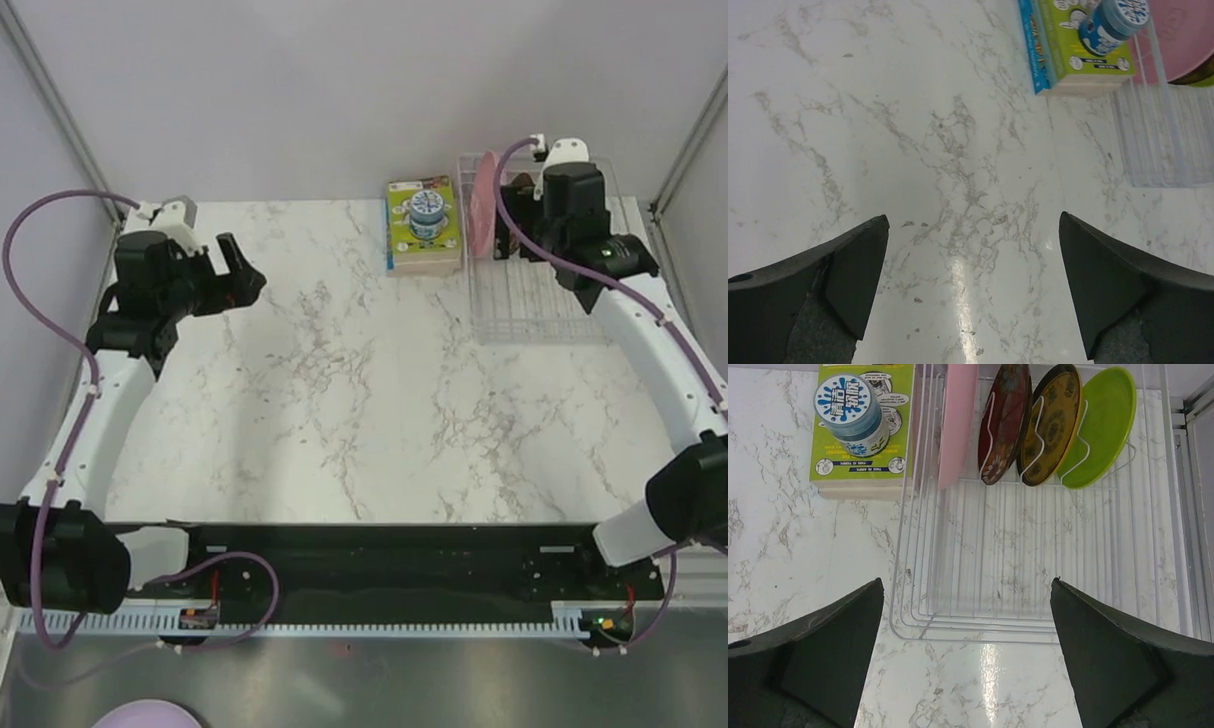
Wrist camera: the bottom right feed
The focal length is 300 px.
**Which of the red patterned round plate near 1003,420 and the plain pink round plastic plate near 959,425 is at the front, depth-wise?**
plain pink round plastic plate

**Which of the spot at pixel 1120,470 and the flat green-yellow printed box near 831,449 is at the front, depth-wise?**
flat green-yellow printed box near 831,449

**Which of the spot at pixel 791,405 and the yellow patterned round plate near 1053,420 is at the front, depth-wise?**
yellow patterned round plate near 1053,420

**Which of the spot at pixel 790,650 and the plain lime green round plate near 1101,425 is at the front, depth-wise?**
spot at pixel 790,650

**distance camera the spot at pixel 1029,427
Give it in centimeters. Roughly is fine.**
44

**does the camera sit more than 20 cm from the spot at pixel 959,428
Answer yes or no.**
Yes

